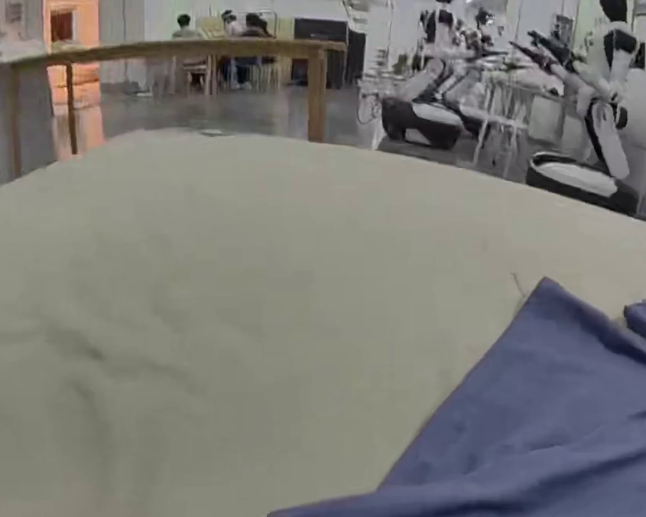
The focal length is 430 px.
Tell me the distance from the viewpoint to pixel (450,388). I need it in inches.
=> approx. 11.9 in
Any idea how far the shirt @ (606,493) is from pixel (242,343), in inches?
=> approx. 10.9 in
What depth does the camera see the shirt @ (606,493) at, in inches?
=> approx. 8.1 in
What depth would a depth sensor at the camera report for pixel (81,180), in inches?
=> approx. 27.9 in
